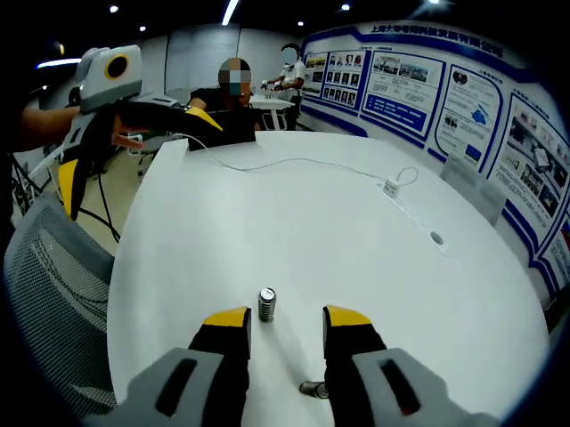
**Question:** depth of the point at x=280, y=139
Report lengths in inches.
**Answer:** 25.3 inches.

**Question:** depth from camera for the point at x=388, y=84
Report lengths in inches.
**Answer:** 68.1 inches.

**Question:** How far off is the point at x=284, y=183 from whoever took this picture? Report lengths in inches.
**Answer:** 15.5 inches.

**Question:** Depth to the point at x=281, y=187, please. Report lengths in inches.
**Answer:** 15.0 inches.

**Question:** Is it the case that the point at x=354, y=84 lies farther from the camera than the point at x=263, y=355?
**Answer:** Yes.

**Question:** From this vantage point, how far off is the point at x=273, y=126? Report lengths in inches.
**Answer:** 84.2 inches.

